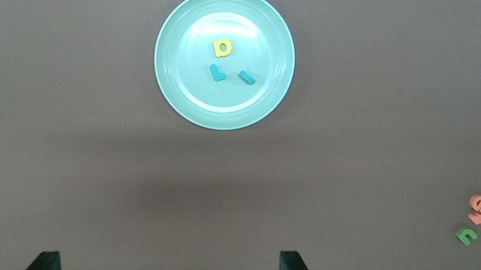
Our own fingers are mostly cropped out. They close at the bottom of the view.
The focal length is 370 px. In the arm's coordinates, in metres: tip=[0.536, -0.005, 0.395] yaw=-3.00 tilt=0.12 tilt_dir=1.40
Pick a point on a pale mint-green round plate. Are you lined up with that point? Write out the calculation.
Pale mint-green round plate: at (222, 100)
Where the gripper would land: (197, 109)
Error right in the image ~ 0.038 m
Error up in the image ~ 0.011 m
Image right, in the arm's axes = (cos(yaw), sin(yaw)) = (cos(-3.00), sin(-3.00)) = (-0.990, -0.141)
Image up, in the arm's axes = (-sin(yaw), cos(yaw)) = (0.141, -0.990)
Move = error right * image right + error up * image up = 0.038 * (-0.990, -0.141) + 0.011 * (0.141, -0.990) = (-0.036, -0.016) m
Goal = tip + move = (0.536, -0.005) + (-0.036, -0.016) = (0.500, -0.021) m
Distance to move = sqrt((-0.036)**2 + (-0.016)**2) = 0.039 m
Lined up (within 0.02 m)? 0.039 >= 0.02, so no
